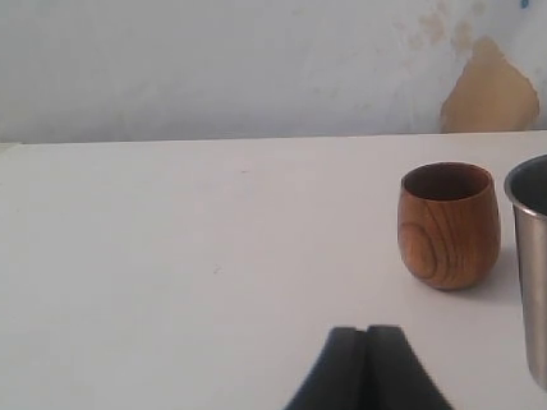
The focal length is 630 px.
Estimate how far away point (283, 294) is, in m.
0.469
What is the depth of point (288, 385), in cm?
38.4
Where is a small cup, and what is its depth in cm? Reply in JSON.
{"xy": [449, 229], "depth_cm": 42.1}
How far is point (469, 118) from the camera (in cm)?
74.0
